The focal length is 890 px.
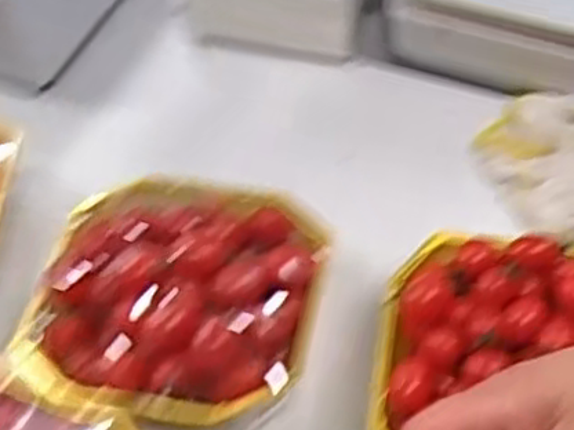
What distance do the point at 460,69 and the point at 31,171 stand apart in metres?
0.30

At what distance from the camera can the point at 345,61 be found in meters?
0.65

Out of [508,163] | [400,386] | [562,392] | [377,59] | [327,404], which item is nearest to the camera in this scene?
[562,392]

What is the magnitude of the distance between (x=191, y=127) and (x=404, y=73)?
163mm

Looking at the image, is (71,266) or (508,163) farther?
(508,163)

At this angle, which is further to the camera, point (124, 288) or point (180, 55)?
point (180, 55)

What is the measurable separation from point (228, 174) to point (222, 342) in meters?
0.23

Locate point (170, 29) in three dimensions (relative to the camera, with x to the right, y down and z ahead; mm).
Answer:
(-85, -138, 677)

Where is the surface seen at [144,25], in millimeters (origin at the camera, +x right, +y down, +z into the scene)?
(-103, -140, 674)

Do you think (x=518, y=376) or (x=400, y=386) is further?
(x=400, y=386)

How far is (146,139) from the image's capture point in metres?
0.67

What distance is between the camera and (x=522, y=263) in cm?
48.6

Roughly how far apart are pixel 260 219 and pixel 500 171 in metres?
0.17

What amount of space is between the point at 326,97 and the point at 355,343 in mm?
201

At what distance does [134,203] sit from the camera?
1.774 ft

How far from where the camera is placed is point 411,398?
46.8 cm

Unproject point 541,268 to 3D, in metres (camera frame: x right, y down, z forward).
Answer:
(0.141, 0.030, 0.483)

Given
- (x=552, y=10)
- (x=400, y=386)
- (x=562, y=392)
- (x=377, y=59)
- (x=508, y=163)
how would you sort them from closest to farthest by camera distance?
(x=562, y=392)
(x=400, y=386)
(x=508, y=163)
(x=377, y=59)
(x=552, y=10)

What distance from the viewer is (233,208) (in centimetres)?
54.2

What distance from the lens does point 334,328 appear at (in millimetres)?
548

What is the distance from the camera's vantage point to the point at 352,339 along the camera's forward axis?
0.55 m

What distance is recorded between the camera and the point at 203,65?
2.204 feet
